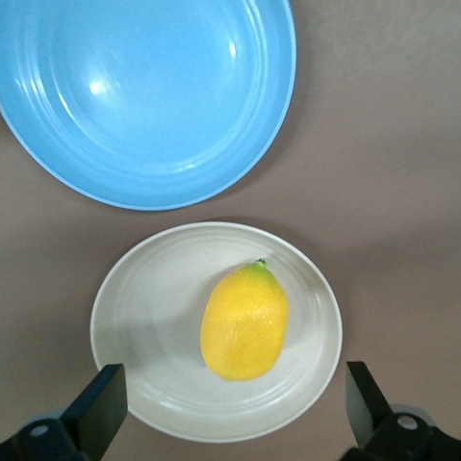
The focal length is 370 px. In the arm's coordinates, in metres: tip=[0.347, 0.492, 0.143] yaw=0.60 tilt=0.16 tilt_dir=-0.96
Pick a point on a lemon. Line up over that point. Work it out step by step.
Lemon: at (246, 310)
Where the gripper would land: (244, 277)
Gap right in the image ≈ 0.002 m
Gap up in the image ≈ -0.017 m
Image right, in the arm's axes = (cos(yaw), sin(yaw)) = (cos(0.60), sin(0.60)) = (0.825, 0.565)
Image up, in the arm's axes = (-sin(yaw), cos(yaw)) = (-0.565, 0.825)
Move = gap right × image right + gap up × image up = 0.002 × (0.825, 0.565) + (-0.017) × (-0.565, 0.825) = (0.011, -0.013) m
New position = tip + move = (0.347, 0.492) + (0.011, -0.013) = (0.358, 0.479) m
Length of the move = √(0.011² + (-0.013)²) = 0.017 m
Lined up to begin with (within 0.02 m)? 0.017 < 0.02, so yes
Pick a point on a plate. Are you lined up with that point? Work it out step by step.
Plate: at (150, 302)
Where the gripper would land: (244, 277)
Gap right in the image ≈ -0.076 m
Gap up in the image ≈ -0.033 m
Image right, in the arm's axes = (cos(yaw), sin(yaw)) = (cos(0.60), sin(0.60)) = (0.825, 0.565)
Image up, in the arm's axes = (-sin(yaw), cos(yaw)) = (-0.565, 0.825)
Move = gap right × image right + gap up × image up = -0.076 × (0.825, 0.565) + (-0.033) × (-0.565, 0.825) = (-0.044, -0.070) m
New position = tip + move = (0.347, 0.492) + (-0.044, -0.070) = (0.303, 0.422) m
Length of the move = √((-0.044)² + (-0.070)²) = 0.083 m
Lined up (within 0.02 m)? 0.083 ≥ 0.02, so no
